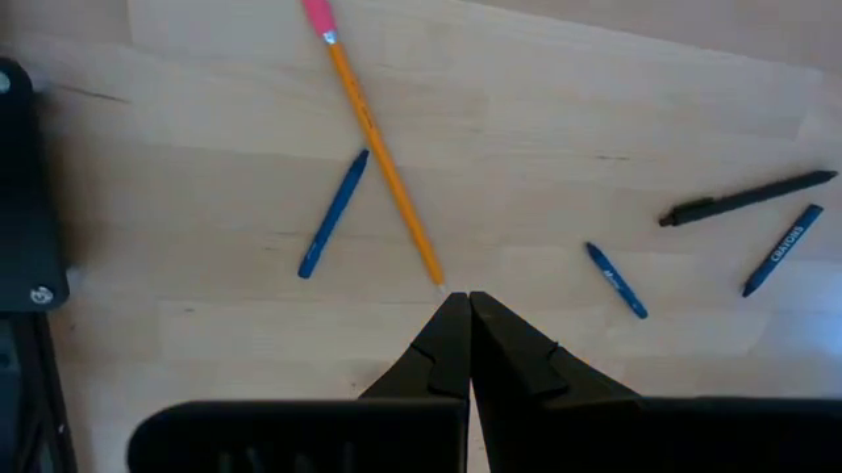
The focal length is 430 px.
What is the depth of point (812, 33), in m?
0.28
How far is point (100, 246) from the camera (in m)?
0.24
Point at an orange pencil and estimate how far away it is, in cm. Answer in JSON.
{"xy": [383, 151], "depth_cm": 24.8}
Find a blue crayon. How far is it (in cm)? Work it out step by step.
Position in the image: (332, 213)
Edges: (301, 277), (366, 150)
Apparent size = sqrt((366 - 301)^2 + (277 - 150)^2) = 143 px
True size ≈ 9.1 cm
Depth = focal length * true size / apparent size = 430 * 9.1 / 143 = 27.4 cm
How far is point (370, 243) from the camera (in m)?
0.28
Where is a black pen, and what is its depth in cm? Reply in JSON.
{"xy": [749, 197], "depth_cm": 31.5}
